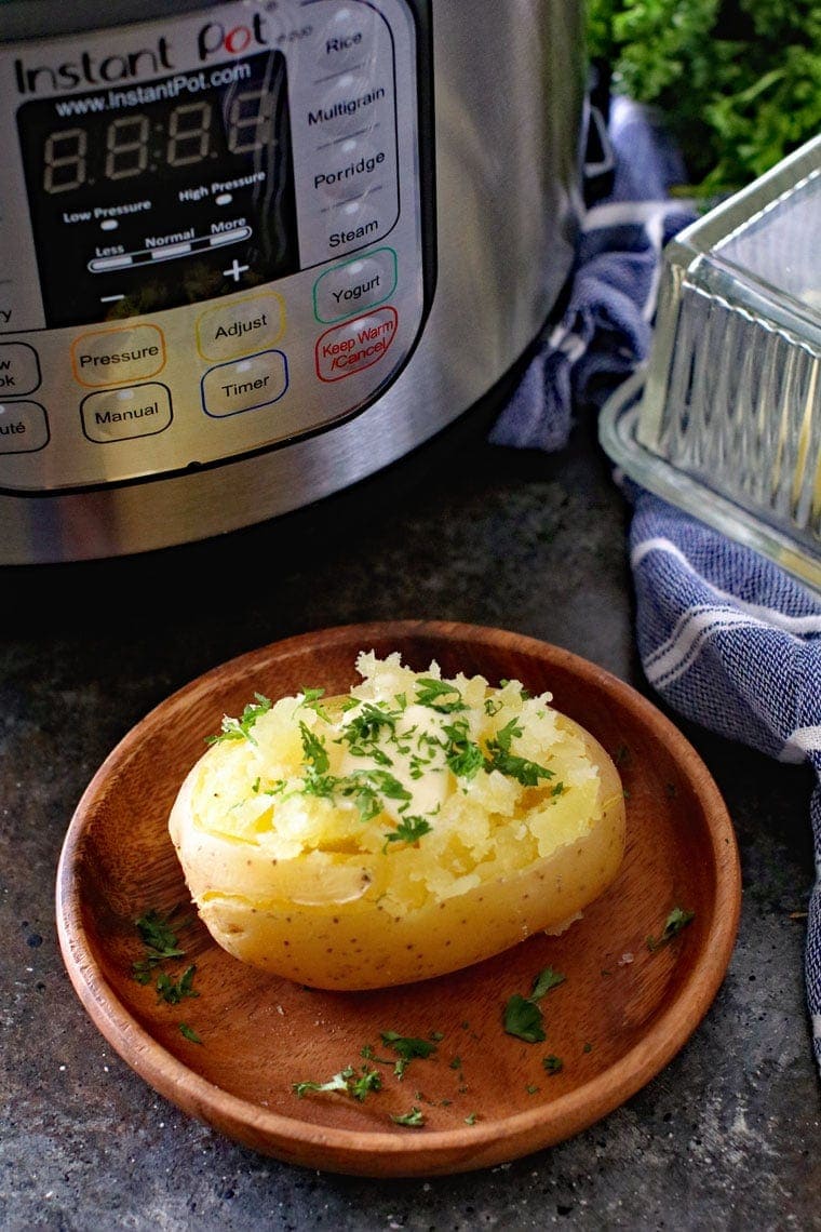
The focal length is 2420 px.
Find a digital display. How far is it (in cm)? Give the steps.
Pixel: (160, 190)
Edge pixels: (37, 252), (288, 129)
Size in the image = sqrt((288 - 37)**2 + (252 - 129)**2) = 280 px
Actual size ~ 7.4 cm
Depth = focal length * actual size / size in the image = 2420 * 7.4 / 280 = 64.0 cm
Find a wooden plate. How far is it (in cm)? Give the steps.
Pixel: (446, 1010)
Edge pixels: (62, 947), (736, 926)
Size in the image = sqrt((736 - 62)**2 + (947 - 926)**2) = 674 px
Actual size ~ 18.2 cm
Depth = focal length * actual size / size in the image = 2420 * 18.2 / 674 = 65.3 cm
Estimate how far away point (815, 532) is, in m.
0.78
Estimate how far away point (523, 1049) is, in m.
0.64
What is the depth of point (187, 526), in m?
0.72
